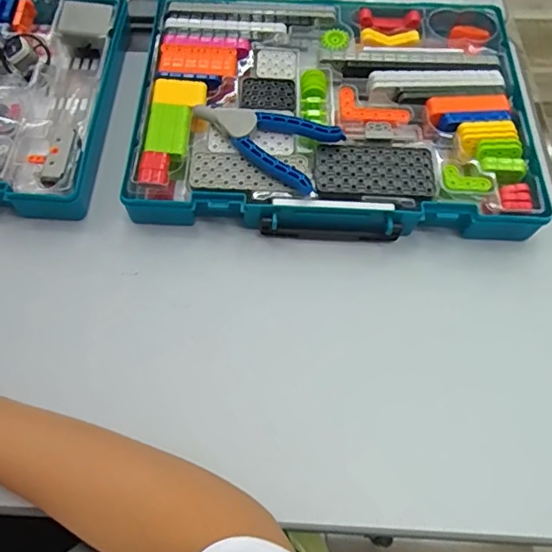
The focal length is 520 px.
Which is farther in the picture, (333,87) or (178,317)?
(333,87)

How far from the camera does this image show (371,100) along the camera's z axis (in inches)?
19.88

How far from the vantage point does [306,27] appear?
0.536m

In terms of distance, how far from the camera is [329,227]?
1.495 feet

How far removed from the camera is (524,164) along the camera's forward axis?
0.471m

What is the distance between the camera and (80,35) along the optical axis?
500 mm

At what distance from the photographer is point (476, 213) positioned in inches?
17.53

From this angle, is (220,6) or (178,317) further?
(220,6)

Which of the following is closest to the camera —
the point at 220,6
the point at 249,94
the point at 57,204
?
the point at 57,204

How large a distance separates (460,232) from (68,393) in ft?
1.244

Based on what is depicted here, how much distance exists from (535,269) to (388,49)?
257 mm

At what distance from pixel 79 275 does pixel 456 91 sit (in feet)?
1.279

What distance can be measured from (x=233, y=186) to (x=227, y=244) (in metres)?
0.050

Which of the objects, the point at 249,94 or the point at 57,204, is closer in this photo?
the point at 57,204

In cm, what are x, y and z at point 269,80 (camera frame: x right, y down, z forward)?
(-0.6, -18.9, 49.6)

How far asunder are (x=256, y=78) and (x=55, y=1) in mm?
239

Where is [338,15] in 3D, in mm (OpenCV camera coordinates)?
(67, -275, 539)

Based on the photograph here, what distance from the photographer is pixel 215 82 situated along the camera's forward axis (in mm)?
499

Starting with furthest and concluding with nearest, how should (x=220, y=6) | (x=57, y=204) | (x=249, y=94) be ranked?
1. (x=220, y=6)
2. (x=249, y=94)
3. (x=57, y=204)

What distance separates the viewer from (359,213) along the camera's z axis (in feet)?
1.458

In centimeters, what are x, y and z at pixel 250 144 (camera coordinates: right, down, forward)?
(-2.2, -11.3, 44.2)

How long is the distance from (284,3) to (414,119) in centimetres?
19.1

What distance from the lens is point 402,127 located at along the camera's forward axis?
482 millimetres
